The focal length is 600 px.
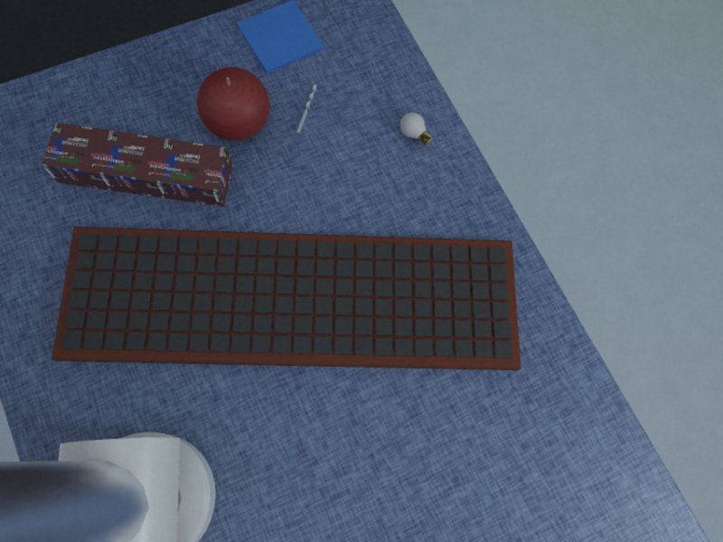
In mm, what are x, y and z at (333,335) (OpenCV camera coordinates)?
(-26, 61, 565)

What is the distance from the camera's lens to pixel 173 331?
1.825 feet

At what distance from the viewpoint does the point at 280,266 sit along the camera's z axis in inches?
22.80

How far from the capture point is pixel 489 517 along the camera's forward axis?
1.766 ft

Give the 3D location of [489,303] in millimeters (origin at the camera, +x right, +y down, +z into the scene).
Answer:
(124, 32, 582)

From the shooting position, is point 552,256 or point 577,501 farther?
point 552,256

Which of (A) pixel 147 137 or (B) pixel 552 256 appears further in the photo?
(B) pixel 552 256

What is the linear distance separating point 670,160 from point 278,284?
4.976ft

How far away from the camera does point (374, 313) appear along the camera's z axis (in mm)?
574

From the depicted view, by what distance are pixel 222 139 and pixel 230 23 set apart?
0.487 ft

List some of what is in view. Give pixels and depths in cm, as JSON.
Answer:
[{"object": "keyboard", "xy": [287, 300], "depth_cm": 57.0}, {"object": "box", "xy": [138, 164], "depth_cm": 57.7}, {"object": "tile", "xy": [280, 36], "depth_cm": 67.4}, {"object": "bulb", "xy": [415, 128], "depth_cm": 63.0}]

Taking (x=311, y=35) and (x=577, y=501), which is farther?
(x=311, y=35)

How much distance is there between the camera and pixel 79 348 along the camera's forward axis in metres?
0.544

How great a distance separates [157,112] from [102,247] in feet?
0.538

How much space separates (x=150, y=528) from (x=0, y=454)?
1.184 m

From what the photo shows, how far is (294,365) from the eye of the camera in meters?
0.563

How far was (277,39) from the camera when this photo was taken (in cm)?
67.2

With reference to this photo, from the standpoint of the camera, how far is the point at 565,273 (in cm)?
157.8
